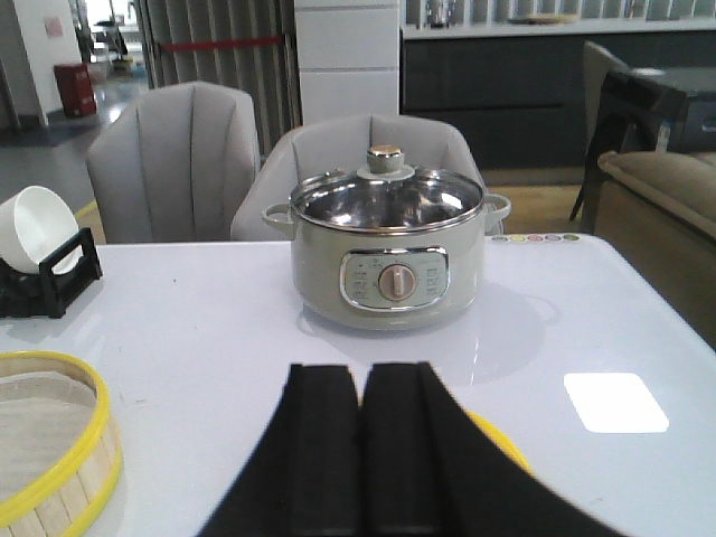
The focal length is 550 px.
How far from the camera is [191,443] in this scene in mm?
506

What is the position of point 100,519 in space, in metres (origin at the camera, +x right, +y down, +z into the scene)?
(-0.199, 0.206, 0.435)

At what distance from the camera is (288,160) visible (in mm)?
1017

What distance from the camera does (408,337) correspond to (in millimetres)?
650

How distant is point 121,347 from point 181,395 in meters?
0.129

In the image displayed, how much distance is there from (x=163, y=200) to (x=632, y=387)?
1319 mm

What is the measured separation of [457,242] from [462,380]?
149 millimetres

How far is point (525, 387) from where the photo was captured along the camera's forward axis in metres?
0.563

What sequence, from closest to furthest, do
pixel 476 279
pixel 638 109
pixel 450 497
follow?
pixel 450 497 → pixel 476 279 → pixel 638 109

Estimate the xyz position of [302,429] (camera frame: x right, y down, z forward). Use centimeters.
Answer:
(-0.9, 2.9, 9.1)

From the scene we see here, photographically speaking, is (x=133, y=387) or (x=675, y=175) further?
(x=675, y=175)

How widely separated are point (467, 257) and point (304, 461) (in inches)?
22.11

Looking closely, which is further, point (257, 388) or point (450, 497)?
point (257, 388)

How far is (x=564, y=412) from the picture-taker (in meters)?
0.529

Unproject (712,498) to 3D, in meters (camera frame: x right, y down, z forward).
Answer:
(0.281, 0.191, 0.435)

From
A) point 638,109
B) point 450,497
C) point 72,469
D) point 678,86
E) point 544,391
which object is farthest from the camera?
point 638,109

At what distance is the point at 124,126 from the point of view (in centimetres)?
147.4

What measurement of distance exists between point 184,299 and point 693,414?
600 millimetres

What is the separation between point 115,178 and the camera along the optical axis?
4.856 ft

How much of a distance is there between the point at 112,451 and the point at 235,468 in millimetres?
102

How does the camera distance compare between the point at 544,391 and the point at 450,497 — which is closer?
the point at 450,497

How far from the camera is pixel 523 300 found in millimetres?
720

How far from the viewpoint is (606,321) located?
2.192 feet
